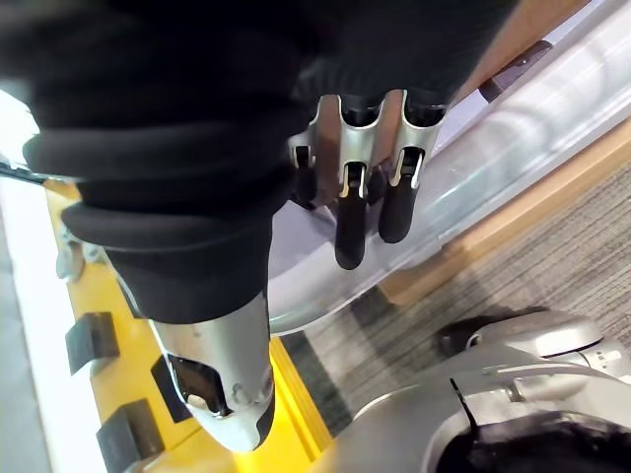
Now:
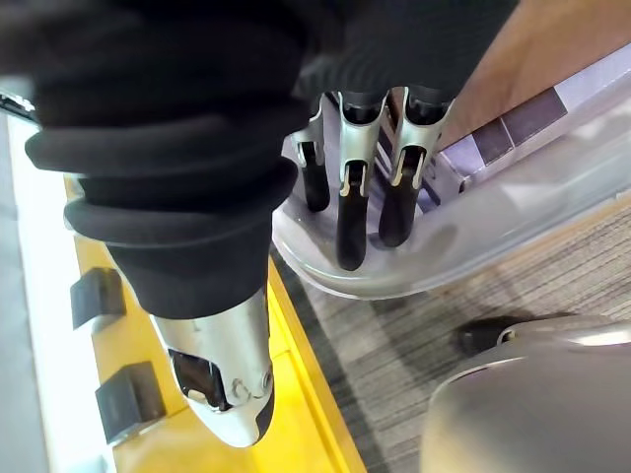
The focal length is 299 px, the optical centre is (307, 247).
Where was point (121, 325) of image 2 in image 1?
[116, 366]
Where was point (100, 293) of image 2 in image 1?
[92, 338]
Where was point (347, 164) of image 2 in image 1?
on the gripper
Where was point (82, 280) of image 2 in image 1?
[76, 326]
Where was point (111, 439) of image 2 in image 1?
out of view
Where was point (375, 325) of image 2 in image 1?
[361, 338]
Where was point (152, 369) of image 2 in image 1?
[148, 406]
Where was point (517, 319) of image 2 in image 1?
[490, 318]
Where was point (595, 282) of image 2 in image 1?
[557, 274]
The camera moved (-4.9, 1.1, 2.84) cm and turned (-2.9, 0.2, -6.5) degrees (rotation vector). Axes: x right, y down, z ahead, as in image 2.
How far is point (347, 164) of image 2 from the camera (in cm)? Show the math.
In image 1: it moves with the camera, so can't triangulate
Depth by eye ≈ 12.1 cm
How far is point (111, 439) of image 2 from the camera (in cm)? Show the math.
In image 1: out of view, so can't triangulate
Depth by eye ≈ 51.3 cm
